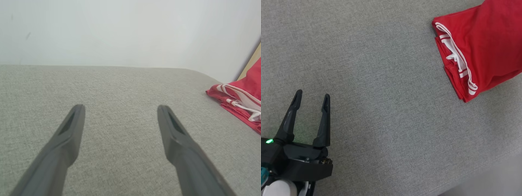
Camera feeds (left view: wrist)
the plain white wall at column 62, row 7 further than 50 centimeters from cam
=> nope
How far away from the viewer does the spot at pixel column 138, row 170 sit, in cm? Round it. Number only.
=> 15
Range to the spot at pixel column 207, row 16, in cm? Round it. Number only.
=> 74
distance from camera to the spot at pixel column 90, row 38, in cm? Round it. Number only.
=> 49
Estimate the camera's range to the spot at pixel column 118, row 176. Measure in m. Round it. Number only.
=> 0.13
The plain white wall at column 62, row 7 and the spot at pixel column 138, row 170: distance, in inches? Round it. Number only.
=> 16
